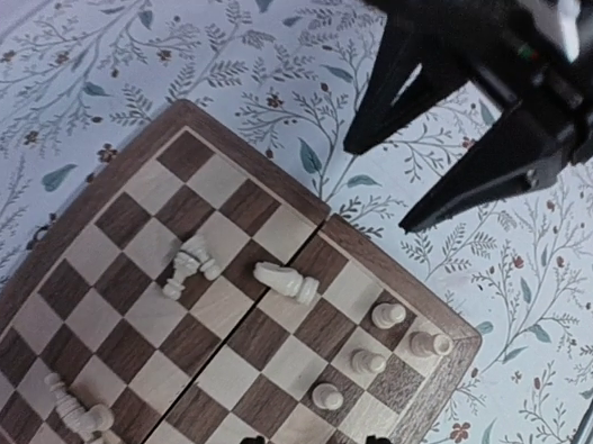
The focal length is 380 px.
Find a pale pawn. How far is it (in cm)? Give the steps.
Position in the image: (367, 361)
Opposite edges: (351, 361), (386, 361)
Span in pixels = 386 - 351 = 35 px
True span: about 2.2 cm
Depth = focal length * true span / span in pixels = 380 * 2.2 / 35 = 23.9 cm
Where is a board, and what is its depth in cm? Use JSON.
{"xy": [214, 367], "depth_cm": 21.9}
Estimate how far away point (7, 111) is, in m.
0.253
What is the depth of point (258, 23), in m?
0.317
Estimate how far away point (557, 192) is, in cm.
33.6
